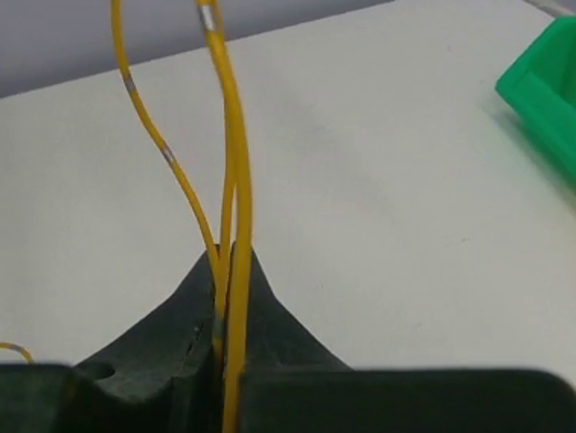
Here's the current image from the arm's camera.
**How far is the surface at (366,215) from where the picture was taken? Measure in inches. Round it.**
I'd say 17 in.

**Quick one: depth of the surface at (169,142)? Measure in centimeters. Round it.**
Depth: 49 cm.

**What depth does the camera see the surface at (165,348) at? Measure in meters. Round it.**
About 0.08 m from the camera.

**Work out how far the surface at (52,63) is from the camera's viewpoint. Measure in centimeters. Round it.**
I'd estimate 58 cm.

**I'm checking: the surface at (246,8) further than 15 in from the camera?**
yes

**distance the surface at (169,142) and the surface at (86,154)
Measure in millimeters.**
I'd say 70 mm.

